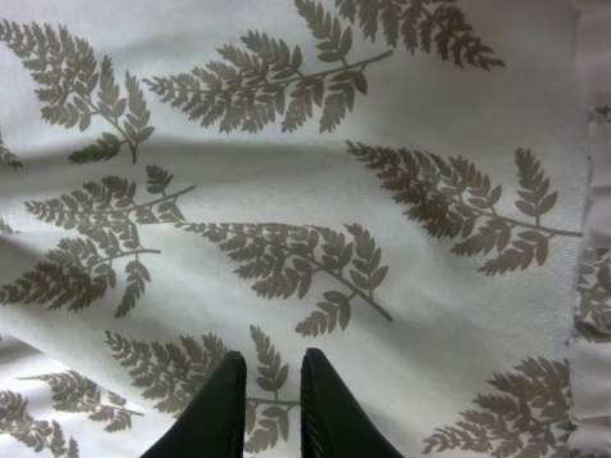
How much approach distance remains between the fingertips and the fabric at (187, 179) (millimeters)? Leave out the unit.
91
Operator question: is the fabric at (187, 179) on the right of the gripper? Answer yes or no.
No
